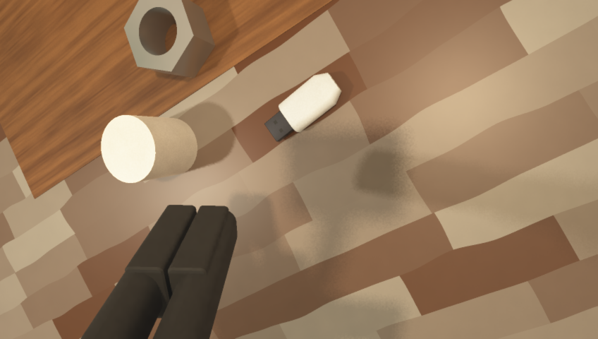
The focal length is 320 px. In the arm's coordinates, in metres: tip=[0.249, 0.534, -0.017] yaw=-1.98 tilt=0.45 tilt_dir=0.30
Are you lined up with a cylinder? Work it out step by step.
Cylinder: pixel (147, 147)
Going straight down, the gripper lands at: (273, 193)
Error right in the picture ≈ -0.053 m
Error up in the picture ≈ 0.025 m
Picture right, in the arm's axes = (cos(yaw), sin(yaw)) = (cos(-1.98), sin(-1.98)) = (-0.398, -0.917)
Picture up, in the arm's axes = (-sin(yaw), cos(yaw)) = (0.917, -0.398)
Move = error right × picture right + error up × picture up = -0.053 × (-0.398, -0.917) + 0.025 × (0.917, -0.398) = (0.044, 0.039) m
Target = tip + move = (0.249, 0.534) + (0.044, 0.039) = (0.293, 0.573) m
Distance to move = √(0.044² + 0.039²) = 0.059 m
Lined up (within 0.02 m)? 0.059 ≥ 0.02, so no
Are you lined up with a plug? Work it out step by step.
Plug: pixel (304, 106)
Going straight down, the gripper lands at: (273, 193)
Error right in the picture ≈ 0.020 m
Error up in the picture ≈ 0.048 m
Picture right, in the arm's axes = (cos(yaw), sin(yaw)) = (cos(-1.98), sin(-1.98)) = (-0.398, -0.917)
Picture up, in the arm's axes = (-sin(yaw), cos(yaw)) = (0.917, -0.398)
Move = error right × picture right + error up × picture up = 0.020 × (-0.398, -0.917) + 0.048 × (0.917, -0.398) = (0.036, -0.037) m
Target = tip + move = (0.249, 0.534) + (0.036, -0.037) = (0.285, 0.497) m
Distance to move = √(0.036² + (-0.037)²) = 0.052 m
Lined up (within 0.02 m)? 0.052 ≥ 0.02, so no
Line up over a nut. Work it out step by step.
Nut: pixel (155, 29)
Going straight down, the gripper lands at: (273, 193)
Error right in the picture ≈ -0.069 m
Error up in the picture ≈ 0.090 m
Picture right, in the arm's axes = (cos(yaw), sin(yaw)) = (cos(-1.98), sin(-1.98)) = (-0.398, -0.917)
Picture up, in the arm's axes = (-sin(yaw), cos(yaw)) = (0.917, -0.398)
Move = error right × picture right + error up × picture up = -0.069 × (-0.398, -0.917) + 0.090 × (0.917, -0.398) = (0.110, 0.027) m
Target = tip + move = (0.249, 0.534) + (0.110, 0.027) = (0.359, 0.561) m
Distance to move = √(0.110² + 0.027²) = 0.113 m
Lined up before moving (within 0.02 m)? 0.113 ≥ 0.02, so no
